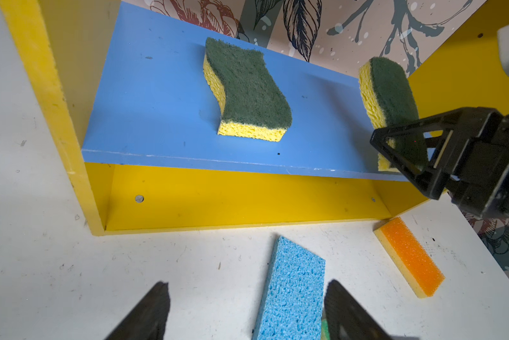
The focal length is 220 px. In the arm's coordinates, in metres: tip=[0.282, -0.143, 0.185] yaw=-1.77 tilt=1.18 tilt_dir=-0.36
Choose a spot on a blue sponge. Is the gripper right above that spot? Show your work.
Blue sponge: pixel (288, 324)
Where the gripper would land: (180, 328)
Error right in the picture ≈ 0.119 m
Error up in the picture ≈ 0.004 m
Picture right, in the arm's axes = (cos(yaw), sin(yaw)) = (cos(-1.77), sin(-1.77)) = (-0.198, -0.980)
Picture up, in the arm's axes = (-sin(yaw), cos(yaw)) = (0.980, -0.198)
Move = error right × picture right + error up × picture up = 0.119 × (-0.198, -0.980) + 0.004 × (0.980, -0.198) = (-0.020, -0.117) m
Goal = tip + move = (0.282, -0.143) + (-0.020, -0.117) = (0.262, -0.260) m
Distance to move = √((-0.020)² + (-0.117)²) = 0.119 m
Lined up (within 0.02 m)? 0.119 ≥ 0.02, so no
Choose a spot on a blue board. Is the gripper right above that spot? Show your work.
Blue board: pixel (154, 121)
Where the gripper would land: (180, 328)
Error right in the picture ≈ -0.062 m
Error up in the picture ≈ 0.112 m
Picture right, in the arm's axes = (cos(yaw), sin(yaw)) = (cos(-1.77), sin(-1.77)) = (-0.198, -0.980)
Picture up, in the arm's axes = (-sin(yaw), cos(yaw)) = (0.980, -0.198)
Move = error right × picture right + error up × picture up = -0.062 × (-0.198, -0.980) + 0.112 × (0.980, -0.198) = (0.122, 0.039) m
Goal = tip + move = (0.282, -0.143) + (0.122, 0.039) = (0.404, -0.104) m
Distance to move = √(0.122² + 0.039²) = 0.128 m
Lined up (within 0.02 m)? 0.128 ≥ 0.02, so no
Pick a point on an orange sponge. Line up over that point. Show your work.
Orange sponge: pixel (422, 274)
Where the gripper would land: (180, 328)
Error right in the picture ≈ 0.385 m
Error up in the picture ≈ 0.074 m
Picture right, in the arm's axes = (cos(yaw), sin(yaw)) = (cos(-1.77), sin(-1.77)) = (-0.198, -0.980)
Picture up, in the arm's axes = (-sin(yaw), cos(yaw)) = (0.980, -0.198)
Move = error right × picture right + error up × picture up = 0.385 × (-0.198, -0.980) + 0.074 × (0.980, -0.198) = (-0.004, -0.392) m
Goal = tip + move = (0.282, -0.143) + (-0.004, -0.392) = (0.278, -0.535) m
Distance to move = √((-0.004)² + (-0.392)²) = 0.392 m
Lined up before moving (within 0.02 m)? 0.392 ≥ 0.02, so no
